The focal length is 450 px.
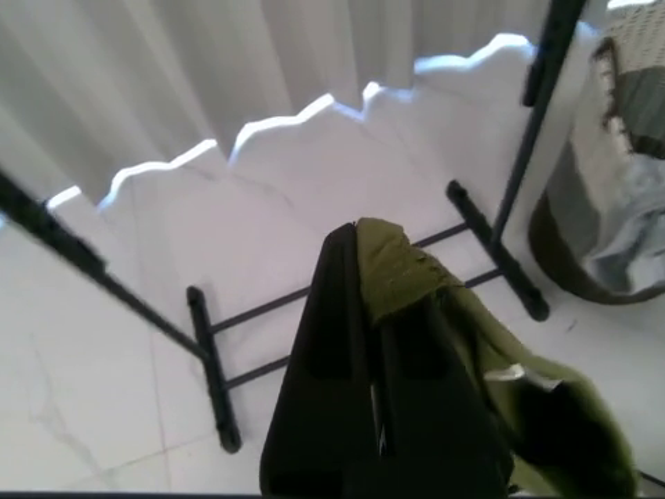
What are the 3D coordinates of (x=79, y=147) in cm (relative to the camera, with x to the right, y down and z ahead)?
(-70.4, -28.4, 122.4)

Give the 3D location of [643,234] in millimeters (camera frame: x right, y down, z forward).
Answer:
(391, -18, 571)

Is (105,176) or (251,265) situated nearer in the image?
(251,265)

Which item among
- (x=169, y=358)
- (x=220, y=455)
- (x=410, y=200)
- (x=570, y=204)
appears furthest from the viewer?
(x=410, y=200)

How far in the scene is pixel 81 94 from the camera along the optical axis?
44.59 inches

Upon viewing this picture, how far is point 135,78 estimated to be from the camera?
3.709 feet

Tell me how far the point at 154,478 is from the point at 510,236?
97.1 centimetres

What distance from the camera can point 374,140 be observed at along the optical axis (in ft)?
4.351

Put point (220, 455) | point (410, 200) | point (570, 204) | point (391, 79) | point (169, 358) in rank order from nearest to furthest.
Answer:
1. point (570, 204)
2. point (220, 455)
3. point (169, 358)
4. point (410, 200)
5. point (391, 79)

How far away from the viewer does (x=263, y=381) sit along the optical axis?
0.999 meters

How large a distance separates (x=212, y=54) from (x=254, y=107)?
0.218m

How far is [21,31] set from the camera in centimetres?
95.8

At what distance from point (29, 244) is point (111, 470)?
728 millimetres

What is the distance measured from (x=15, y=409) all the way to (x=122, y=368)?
271 mm

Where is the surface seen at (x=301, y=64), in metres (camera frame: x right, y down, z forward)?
(-0.087, -0.524, 1.265)

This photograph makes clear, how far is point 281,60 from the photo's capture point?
48.05 inches

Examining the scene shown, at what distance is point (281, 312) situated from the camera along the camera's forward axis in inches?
42.49

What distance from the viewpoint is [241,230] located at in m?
1.223

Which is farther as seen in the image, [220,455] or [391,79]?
[391,79]

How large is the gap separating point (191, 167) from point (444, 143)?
2.480ft

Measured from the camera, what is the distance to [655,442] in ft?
2.790

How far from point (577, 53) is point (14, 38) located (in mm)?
1524

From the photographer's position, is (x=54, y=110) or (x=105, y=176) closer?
(x=54, y=110)
